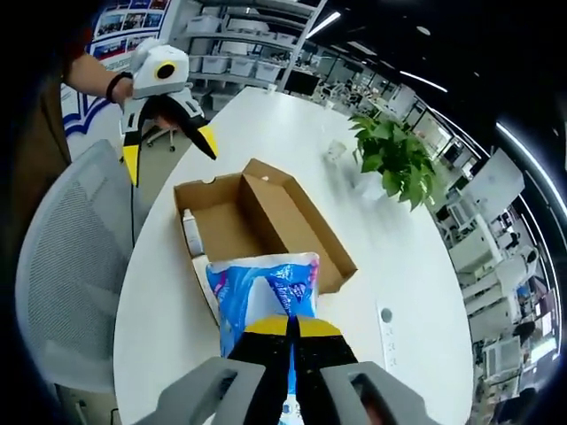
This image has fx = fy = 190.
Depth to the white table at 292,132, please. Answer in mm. 802mm.
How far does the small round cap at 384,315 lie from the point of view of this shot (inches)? 15.6in.
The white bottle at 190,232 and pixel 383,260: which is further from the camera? Pixel 383,260.
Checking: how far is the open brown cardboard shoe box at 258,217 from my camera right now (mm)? 369mm.
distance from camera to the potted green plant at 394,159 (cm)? 49.0cm.
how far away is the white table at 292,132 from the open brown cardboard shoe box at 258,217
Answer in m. 0.615m.
